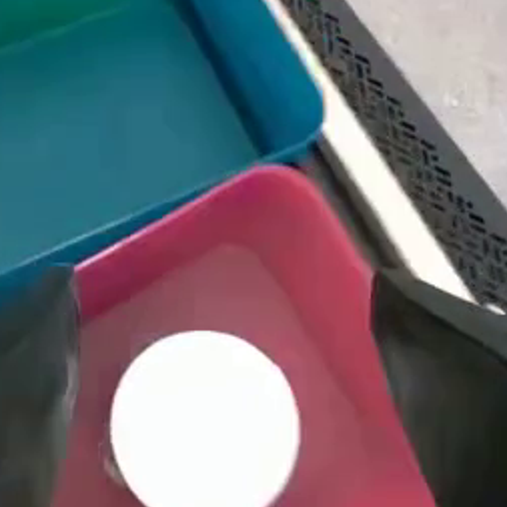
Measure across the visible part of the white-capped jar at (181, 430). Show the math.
Real size ≈ 4.8 cm
Opposite edges: (111, 430), (299, 430)
Size in pixels = 299 - 111 = 188 px
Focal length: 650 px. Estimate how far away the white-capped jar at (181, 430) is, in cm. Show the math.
Distance = focal length * real size / size in pixels = 650 * 4.8 / 188 = 16.6 cm
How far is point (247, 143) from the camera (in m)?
0.311
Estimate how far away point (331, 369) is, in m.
0.275
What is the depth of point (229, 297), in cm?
28.3
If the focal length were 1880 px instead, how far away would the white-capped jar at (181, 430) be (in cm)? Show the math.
Distance = focal length * real size / size in pixels = 1880 * 4.8 / 188 = 48.0 cm
